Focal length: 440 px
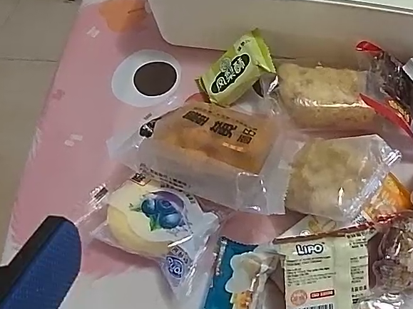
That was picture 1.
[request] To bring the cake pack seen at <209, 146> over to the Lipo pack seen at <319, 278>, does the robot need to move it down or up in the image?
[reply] Down.
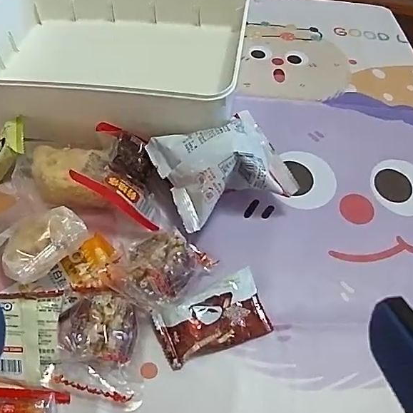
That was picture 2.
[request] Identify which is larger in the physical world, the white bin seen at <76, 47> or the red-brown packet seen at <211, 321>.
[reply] The white bin.
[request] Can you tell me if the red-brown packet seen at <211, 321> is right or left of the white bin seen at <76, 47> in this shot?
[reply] Right.
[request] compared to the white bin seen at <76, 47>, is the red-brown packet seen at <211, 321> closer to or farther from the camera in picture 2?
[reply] Closer.
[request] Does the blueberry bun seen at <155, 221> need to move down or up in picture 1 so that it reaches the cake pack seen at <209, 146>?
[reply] Up.
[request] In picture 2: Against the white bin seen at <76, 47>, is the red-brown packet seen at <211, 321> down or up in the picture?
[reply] Down.
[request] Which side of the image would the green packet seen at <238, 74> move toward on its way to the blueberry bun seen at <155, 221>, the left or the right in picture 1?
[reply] Left.
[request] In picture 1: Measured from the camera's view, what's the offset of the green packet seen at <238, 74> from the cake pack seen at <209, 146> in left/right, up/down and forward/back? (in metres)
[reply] Right: 0.016m; up: 0.052m; forward: 0.074m.
